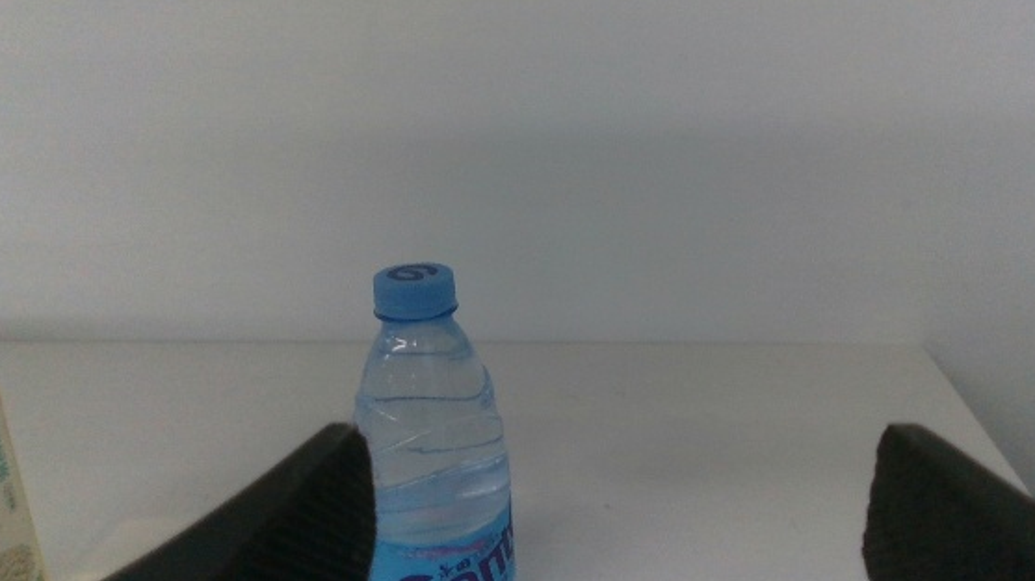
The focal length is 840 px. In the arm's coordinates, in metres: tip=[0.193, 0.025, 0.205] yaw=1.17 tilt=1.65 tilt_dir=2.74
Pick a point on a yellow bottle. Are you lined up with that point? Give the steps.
Yellow bottle: pixel (0, 496)
Spot straight below the gripper: below the image
Error right in the image: about -0.242 m
Error up in the image: about 0.193 m
Image right, in the arm's axes = (cos(yaw), sin(yaw)) = (cos(1.17), sin(1.17)) = (0.390, 0.921)
Image up, in the arm's axes = (-sin(yaw), cos(yaw)) = (-0.921, 0.390)
Move = error right * image right + error up * image up = -0.242 * (0.390, 0.921) + 0.193 * (-0.921, 0.390) = (-0.272, -0.148) m
New position = tip + move = (0.193, 0.025) + (-0.272, -0.148) = (-0.079, -0.123) m
Distance to move = sqrt((-0.272)^2 + (-0.148)^2) = 0.310 m
Lined up (within 0.02 m)? 0.310 >= 0.02, so no
